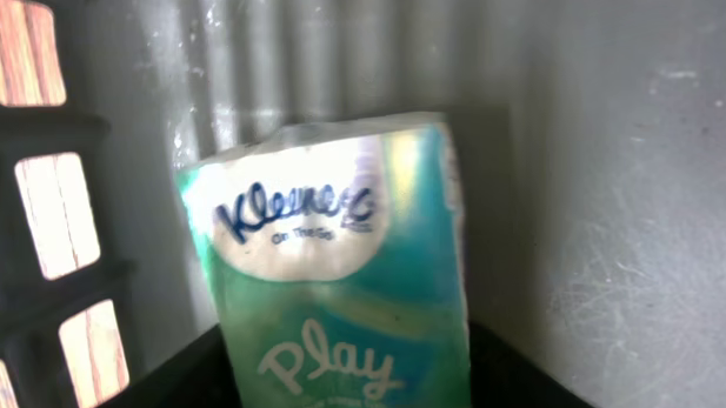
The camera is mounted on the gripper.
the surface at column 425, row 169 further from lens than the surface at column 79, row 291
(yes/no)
no
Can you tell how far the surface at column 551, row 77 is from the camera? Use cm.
approximately 8.1 centimetres
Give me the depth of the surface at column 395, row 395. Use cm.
approximately 6.8 centimetres
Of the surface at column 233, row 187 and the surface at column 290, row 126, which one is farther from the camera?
the surface at column 290, row 126
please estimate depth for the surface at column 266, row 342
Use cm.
approximately 6.8 centimetres
